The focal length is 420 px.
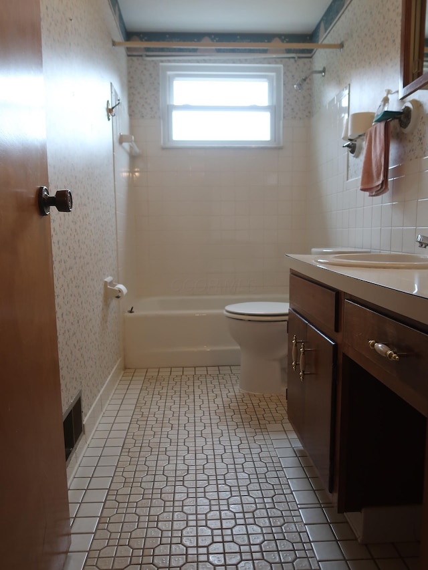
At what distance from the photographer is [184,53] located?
10.6 feet

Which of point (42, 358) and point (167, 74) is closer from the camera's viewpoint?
point (42, 358)

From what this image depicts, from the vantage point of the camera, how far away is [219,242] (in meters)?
3.51

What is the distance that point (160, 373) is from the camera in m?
2.75

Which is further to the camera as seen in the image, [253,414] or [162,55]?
[162,55]

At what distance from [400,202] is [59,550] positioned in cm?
179

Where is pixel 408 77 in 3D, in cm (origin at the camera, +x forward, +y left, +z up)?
(165, -76, 81)

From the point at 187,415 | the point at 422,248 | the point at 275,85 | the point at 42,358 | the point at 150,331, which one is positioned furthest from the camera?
the point at 275,85

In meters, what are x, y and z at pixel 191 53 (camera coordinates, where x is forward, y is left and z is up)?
(3.23, 0.17, 1.79)

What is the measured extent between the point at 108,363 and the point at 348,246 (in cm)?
156

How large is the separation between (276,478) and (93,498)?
2.17 feet

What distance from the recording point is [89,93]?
6.47 ft

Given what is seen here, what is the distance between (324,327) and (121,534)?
88 centimetres

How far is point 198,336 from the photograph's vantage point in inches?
114

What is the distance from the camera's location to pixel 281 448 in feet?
5.82

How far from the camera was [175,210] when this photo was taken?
11.3 feet

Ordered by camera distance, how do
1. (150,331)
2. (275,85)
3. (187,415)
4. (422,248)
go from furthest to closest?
(275,85), (150,331), (187,415), (422,248)

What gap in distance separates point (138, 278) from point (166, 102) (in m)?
1.45

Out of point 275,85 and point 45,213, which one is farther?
point 275,85

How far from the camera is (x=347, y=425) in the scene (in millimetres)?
1132

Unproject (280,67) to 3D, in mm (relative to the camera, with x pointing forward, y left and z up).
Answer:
(3373, -536, 1755)

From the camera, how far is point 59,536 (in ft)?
3.55

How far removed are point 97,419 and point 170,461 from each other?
52 cm
